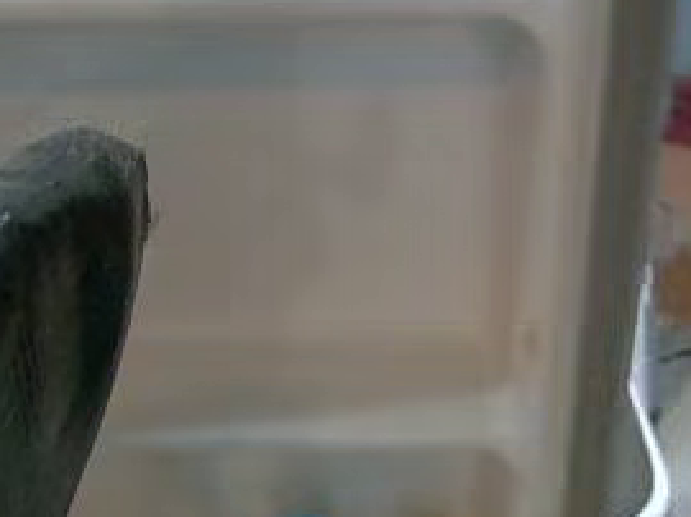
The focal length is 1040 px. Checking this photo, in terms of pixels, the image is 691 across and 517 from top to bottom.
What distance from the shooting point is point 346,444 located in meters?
0.491

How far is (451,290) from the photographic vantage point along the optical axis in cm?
48.3

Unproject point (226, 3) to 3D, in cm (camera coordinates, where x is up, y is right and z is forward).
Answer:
(8.8, -4.1, 35.5)

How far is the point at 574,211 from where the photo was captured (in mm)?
392

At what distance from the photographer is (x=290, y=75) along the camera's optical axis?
1.370 ft

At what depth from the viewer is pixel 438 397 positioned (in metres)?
0.482

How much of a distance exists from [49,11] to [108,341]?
29.1 cm

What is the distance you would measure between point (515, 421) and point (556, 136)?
0.150 meters

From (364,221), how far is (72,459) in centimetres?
37.9

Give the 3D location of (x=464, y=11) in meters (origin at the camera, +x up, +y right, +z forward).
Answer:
(0.088, 0.042, 0.361)

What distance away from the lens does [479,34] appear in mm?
400

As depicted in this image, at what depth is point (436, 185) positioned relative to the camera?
0.451 meters

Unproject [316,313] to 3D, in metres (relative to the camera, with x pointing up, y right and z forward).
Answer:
(-0.024, -0.013, 0.490)

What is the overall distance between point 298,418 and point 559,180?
175 mm

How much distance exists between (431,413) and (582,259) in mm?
115

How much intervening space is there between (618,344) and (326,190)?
0.464 feet

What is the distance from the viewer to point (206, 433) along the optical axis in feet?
1.608

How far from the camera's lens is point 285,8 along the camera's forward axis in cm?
35.8
